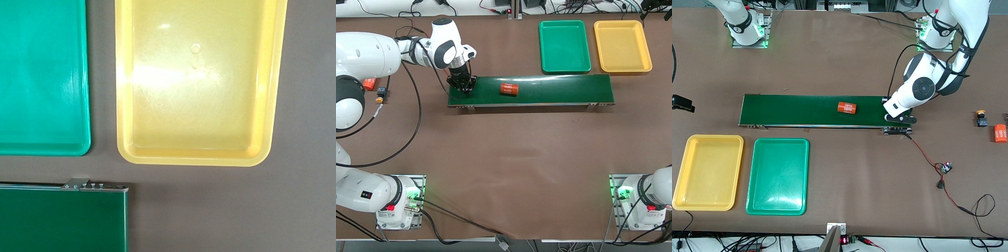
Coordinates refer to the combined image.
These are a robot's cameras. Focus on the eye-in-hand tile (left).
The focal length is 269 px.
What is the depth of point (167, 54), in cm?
45.5
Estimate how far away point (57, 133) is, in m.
0.50
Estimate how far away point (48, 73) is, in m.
0.48
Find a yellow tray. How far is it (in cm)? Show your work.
Position in the image: (201, 82)
Edges: (116, 82), (278, 82)
Apparent span = 278 - 116 = 162 px
Real span ~ 26.4 cm
Depth = focal length * real span / apparent span = 269 * 26.4 / 162 = 43.8 cm
